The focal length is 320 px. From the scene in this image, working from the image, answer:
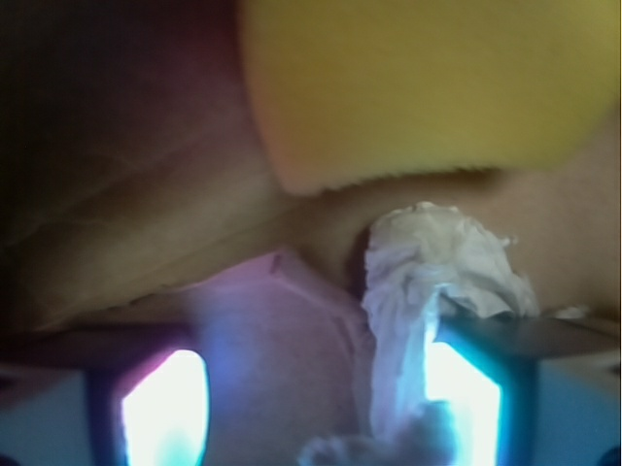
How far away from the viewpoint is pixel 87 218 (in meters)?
0.074

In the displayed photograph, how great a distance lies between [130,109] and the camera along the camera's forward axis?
0.225 ft

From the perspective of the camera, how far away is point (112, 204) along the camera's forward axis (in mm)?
74

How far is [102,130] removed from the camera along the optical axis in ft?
0.228

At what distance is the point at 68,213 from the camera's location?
7.4cm

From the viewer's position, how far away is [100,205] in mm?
74

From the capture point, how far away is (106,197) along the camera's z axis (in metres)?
0.073

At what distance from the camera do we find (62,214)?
0.242 feet
